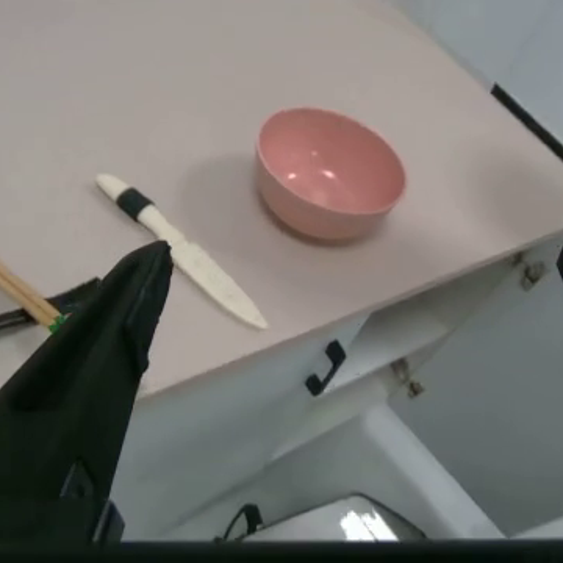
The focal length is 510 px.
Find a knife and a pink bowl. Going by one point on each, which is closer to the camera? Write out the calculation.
Knife: pixel (190, 257), depth ≈ 40.1 cm
Pink bowl: pixel (329, 164), depth ≈ 52.4 cm
Compare the depths: 40.1 < 52.4
Closer to the camera: knife
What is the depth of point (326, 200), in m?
0.510
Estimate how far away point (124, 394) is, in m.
0.095
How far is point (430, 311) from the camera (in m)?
0.951
